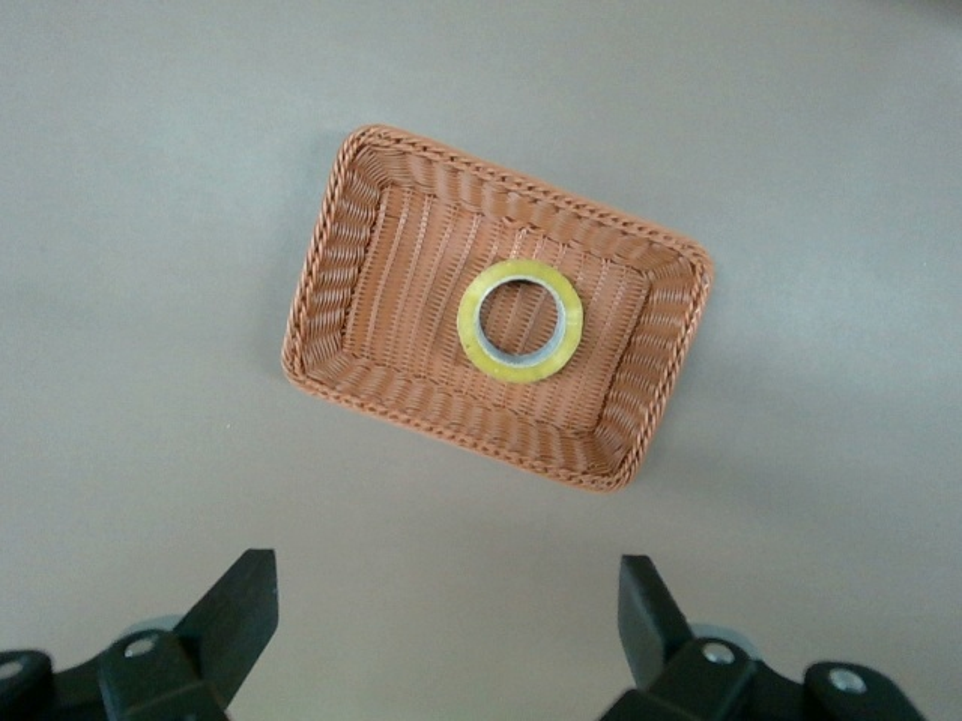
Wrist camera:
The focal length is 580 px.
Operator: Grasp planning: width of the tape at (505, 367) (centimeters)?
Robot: 11.2 centimeters
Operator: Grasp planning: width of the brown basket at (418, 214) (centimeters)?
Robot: 24.4 centimeters
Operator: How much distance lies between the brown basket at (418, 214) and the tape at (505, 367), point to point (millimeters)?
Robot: 170 millimeters
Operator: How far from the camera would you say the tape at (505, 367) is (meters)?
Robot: 0.530 meters
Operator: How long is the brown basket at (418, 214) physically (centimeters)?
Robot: 34.2 centimeters
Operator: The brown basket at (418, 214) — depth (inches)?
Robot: 21.9 inches
